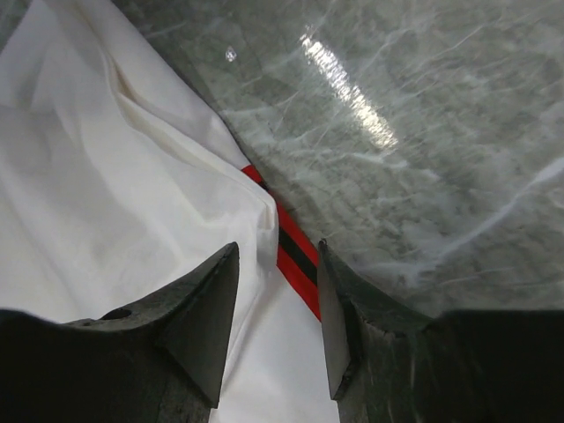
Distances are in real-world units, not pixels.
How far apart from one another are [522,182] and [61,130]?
0.842 feet

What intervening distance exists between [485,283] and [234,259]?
0.12 metres

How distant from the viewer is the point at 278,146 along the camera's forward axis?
18.1 cm

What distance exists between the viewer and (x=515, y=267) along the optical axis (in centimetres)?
15.4

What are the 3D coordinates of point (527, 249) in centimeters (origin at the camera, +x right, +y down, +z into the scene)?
(10.6, 1.8, 15.2)

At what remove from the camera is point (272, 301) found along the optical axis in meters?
0.19

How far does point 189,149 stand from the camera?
17.1 centimetres

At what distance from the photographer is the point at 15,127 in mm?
210

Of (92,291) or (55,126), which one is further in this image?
(55,126)

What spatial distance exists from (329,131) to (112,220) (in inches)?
5.11

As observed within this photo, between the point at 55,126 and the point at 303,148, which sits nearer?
the point at 303,148

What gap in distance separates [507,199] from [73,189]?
0.22 m

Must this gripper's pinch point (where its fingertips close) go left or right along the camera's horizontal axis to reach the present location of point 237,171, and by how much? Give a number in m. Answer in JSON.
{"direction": "left", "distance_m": 0.020}

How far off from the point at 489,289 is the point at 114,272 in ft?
0.62

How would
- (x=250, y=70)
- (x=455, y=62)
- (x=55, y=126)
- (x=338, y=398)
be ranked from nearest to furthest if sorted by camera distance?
(x=338, y=398), (x=455, y=62), (x=250, y=70), (x=55, y=126)

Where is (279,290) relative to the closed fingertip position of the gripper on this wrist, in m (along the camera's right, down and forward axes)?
(0.000, 0.025, 0.040)

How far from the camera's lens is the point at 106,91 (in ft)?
0.68

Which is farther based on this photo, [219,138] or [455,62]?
[219,138]

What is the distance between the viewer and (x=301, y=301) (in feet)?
0.61

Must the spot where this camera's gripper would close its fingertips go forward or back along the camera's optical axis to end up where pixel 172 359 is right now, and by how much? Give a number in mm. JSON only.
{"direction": "back", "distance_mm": 80}

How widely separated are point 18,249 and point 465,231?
0.29m

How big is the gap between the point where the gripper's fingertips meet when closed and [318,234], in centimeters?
3.7

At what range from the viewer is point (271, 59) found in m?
0.18

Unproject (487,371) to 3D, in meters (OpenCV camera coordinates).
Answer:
(0.018, 0.014, 0.030)

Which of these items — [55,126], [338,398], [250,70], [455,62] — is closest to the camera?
[338,398]

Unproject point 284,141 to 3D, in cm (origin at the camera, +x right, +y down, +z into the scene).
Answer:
(-0.3, -3.5, 18.0)

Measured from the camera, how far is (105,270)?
0.18 metres
